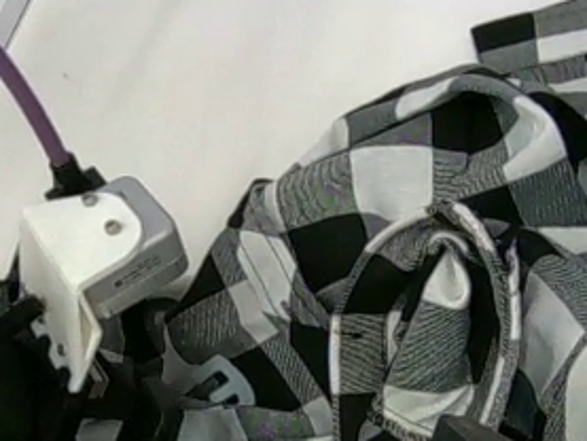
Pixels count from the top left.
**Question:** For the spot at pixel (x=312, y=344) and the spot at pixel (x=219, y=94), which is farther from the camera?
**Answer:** the spot at pixel (x=219, y=94)

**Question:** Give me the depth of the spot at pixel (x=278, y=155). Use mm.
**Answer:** 509 mm

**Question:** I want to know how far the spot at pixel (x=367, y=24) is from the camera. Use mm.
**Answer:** 541 mm

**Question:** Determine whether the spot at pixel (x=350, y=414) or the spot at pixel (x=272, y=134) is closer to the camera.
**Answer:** the spot at pixel (x=350, y=414)

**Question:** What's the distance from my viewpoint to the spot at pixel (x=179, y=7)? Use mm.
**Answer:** 602 mm

